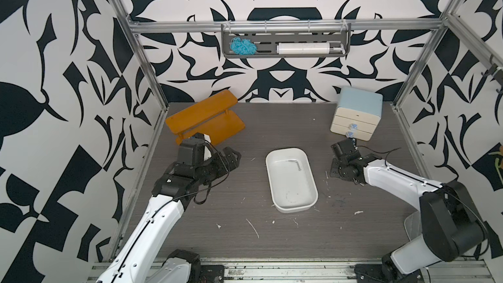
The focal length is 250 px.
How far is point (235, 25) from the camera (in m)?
0.941
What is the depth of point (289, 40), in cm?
95.7
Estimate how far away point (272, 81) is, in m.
1.163
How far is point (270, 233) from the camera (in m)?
0.840
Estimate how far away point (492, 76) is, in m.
0.708
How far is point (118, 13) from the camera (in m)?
0.879
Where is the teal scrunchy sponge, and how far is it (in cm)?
(240, 46), 92.3 cm
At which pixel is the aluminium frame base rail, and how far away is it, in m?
(273, 279), 0.758 m
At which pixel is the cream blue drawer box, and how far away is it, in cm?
(358, 110), 98.9 cm
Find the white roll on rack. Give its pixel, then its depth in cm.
(282, 48), 92.3 cm
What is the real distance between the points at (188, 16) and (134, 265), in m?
0.831
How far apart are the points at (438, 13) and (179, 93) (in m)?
1.135
